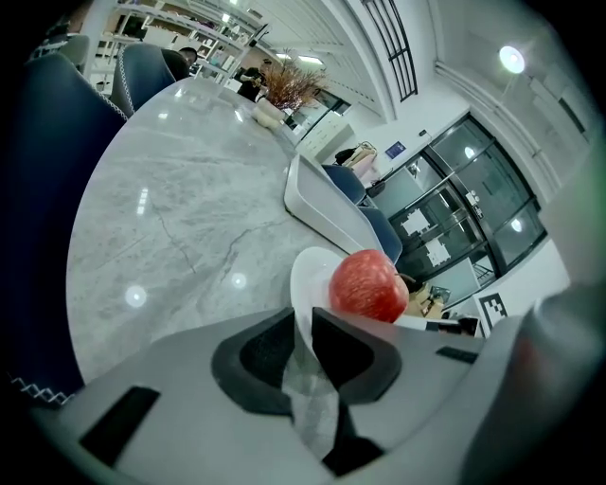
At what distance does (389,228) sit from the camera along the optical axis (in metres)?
0.700

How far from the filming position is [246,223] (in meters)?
0.155

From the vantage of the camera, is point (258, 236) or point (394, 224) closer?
point (258, 236)

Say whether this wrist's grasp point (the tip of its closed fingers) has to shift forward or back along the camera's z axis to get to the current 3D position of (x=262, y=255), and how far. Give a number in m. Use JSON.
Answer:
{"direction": "forward", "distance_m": 0.038}

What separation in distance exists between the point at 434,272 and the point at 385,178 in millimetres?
2481

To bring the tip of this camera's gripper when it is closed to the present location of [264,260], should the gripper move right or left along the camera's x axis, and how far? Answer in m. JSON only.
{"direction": "left", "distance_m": 0.048}

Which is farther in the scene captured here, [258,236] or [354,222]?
[354,222]

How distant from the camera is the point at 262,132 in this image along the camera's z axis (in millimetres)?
378

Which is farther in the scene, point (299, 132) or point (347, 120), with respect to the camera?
point (299, 132)

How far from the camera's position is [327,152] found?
11.525ft

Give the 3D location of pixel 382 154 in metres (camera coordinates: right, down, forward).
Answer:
(1.864, -2.032, 2.822)

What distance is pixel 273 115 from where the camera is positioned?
1.257 feet

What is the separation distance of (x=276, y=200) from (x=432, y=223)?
3.720m

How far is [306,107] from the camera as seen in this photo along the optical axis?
4092 mm

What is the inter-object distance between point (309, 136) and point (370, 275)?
4.553 meters

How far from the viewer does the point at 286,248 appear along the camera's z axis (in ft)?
0.588

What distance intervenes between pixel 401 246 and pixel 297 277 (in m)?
0.726

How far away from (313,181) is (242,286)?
33.5 cm

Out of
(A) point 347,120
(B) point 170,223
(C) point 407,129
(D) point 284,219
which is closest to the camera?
(B) point 170,223

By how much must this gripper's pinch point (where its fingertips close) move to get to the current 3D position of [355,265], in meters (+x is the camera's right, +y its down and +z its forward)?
(0.044, -0.029, 0.025)

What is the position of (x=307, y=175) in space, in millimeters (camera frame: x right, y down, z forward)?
(12, -172, 357)

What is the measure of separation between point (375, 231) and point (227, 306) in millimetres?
761

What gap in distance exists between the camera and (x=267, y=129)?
0.432 m

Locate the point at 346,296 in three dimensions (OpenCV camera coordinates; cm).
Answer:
(4.1, 5.3, 12.8)

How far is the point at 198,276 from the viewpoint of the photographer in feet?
0.307

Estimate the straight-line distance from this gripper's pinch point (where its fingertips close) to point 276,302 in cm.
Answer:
3.9

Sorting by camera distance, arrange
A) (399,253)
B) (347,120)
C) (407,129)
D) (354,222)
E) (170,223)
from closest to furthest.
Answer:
(170,223) < (354,222) < (399,253) < (407,129) < (347,120)
